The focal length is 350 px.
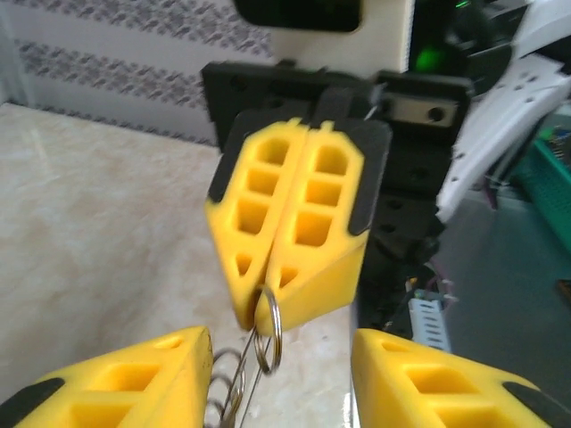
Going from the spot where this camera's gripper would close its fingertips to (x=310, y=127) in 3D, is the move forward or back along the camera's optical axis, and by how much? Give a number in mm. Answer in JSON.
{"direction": "forward", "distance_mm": 23}

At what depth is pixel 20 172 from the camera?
559 mm

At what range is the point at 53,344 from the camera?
373 millimetres

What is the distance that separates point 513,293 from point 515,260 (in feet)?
0.267

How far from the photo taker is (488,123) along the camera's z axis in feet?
1.233

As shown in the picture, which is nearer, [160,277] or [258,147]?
[258,147]

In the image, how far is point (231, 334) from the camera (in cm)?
41.3

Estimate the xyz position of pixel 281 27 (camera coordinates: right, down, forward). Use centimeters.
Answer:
(0.1, -6.8, 12.6)

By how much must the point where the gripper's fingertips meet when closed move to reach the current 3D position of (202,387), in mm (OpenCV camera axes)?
(-20, 8, -8)

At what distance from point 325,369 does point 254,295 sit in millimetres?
345

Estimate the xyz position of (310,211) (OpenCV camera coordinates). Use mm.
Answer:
(9, -1, 103)

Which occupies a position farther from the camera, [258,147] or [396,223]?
[396,223]

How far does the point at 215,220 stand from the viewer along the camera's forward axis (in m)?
0.106

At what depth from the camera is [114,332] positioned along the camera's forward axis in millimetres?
393

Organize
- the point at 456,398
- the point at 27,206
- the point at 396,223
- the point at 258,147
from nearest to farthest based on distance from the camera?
the point at 456,398 < the point at 258,147 < the point at 396,223 < the point at 27,206

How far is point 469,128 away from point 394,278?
8.00 inches

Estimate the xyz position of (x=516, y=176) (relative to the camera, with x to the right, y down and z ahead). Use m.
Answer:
(0.525, -0.091, 0.772)

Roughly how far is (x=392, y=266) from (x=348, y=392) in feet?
0.529

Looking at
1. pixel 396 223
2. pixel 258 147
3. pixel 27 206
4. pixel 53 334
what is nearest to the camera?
pixel 258 147

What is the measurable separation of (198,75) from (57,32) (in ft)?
0.921

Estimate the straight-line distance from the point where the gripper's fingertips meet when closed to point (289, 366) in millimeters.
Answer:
331

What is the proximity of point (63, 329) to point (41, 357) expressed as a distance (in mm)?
33

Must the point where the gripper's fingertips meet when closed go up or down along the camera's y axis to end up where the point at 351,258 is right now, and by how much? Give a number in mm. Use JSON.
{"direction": "up", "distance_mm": 23}

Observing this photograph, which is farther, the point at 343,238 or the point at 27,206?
the point at 27,206

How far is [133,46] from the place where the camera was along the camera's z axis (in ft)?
2.180

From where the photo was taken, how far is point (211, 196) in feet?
0.360

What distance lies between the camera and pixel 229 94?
0.139m
